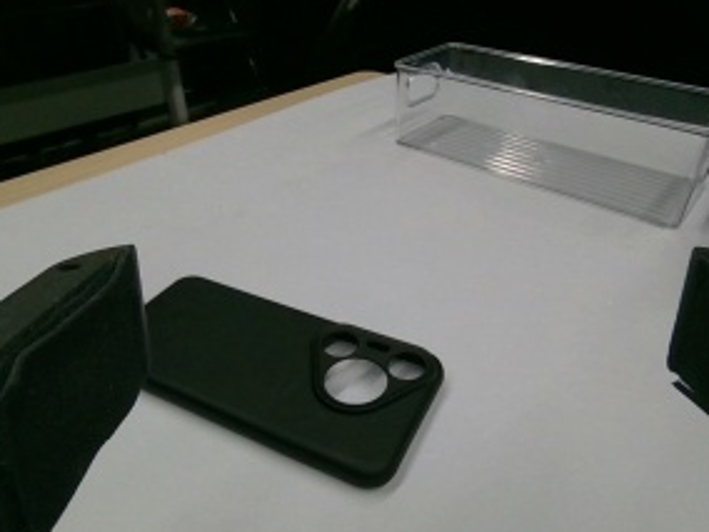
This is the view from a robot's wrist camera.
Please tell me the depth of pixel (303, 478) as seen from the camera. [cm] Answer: roughly 22.0 cm
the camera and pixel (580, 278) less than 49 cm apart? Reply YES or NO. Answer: YES
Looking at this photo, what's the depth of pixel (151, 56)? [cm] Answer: roughly 183.5 cm
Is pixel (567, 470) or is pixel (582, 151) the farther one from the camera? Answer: pixel (582, 151)
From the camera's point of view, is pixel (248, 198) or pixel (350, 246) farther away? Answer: pixel (248, 198)
